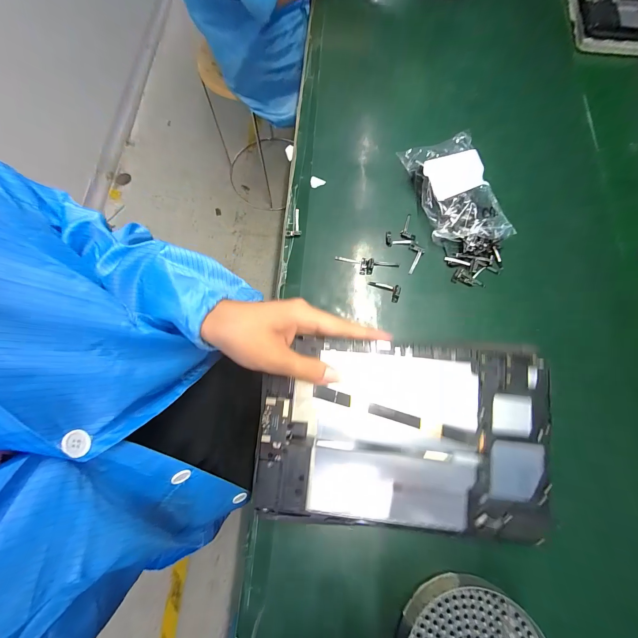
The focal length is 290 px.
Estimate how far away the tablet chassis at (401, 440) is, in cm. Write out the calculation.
Endpoints: (261, 419), (548, 447)
Actual size ≈ 24.6 cm
Size in the image = √((548 − 261)² + (447 − 419)²) = 288 px
Distance from the camera = focal length × actual size ÷ size in the image = 290 × 24.6 ÷ 288 = 24.8 cm
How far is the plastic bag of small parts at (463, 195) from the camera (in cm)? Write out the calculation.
Endpoints: (456, 134), (500, 242)
Actual size ≈ 13.3 cm
Size in the image = √((500 − 456)² + (242 − 134)²) = 117 px
Distance from the camera = focal length × actual size ÷ size in the image = 290 × 13.3 ÷ 117 = 33.0 cm
